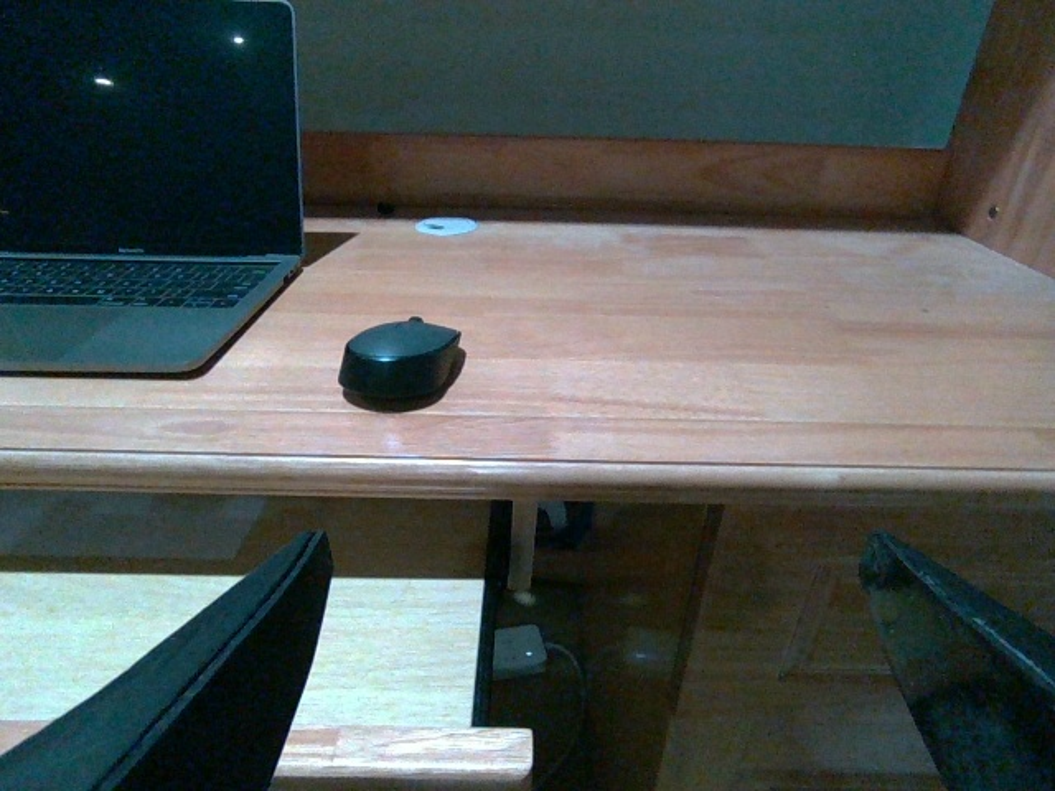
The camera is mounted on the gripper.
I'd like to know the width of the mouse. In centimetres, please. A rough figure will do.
6 centimetres
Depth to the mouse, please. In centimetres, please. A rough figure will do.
35 centimetres
